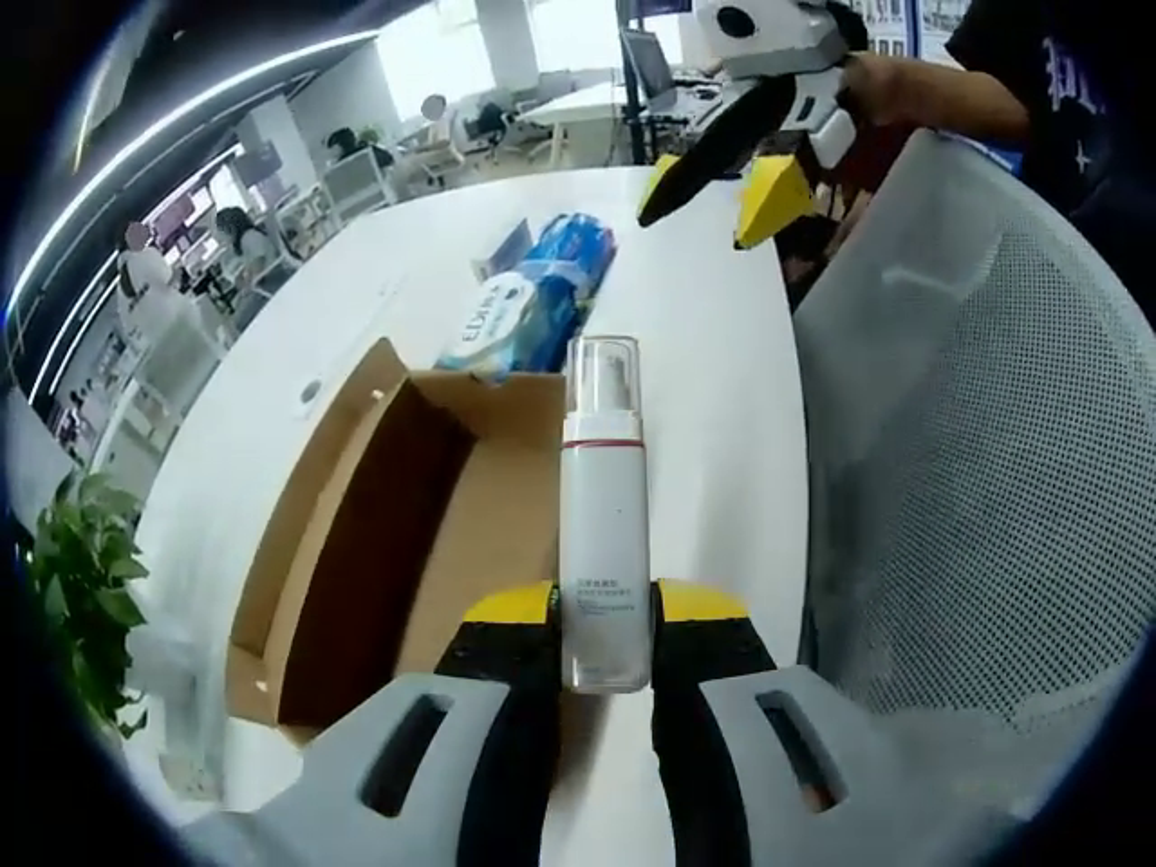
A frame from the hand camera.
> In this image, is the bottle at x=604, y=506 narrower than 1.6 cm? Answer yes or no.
no
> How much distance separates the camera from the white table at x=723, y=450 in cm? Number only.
29.4
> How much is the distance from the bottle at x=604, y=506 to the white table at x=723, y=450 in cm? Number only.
20.4
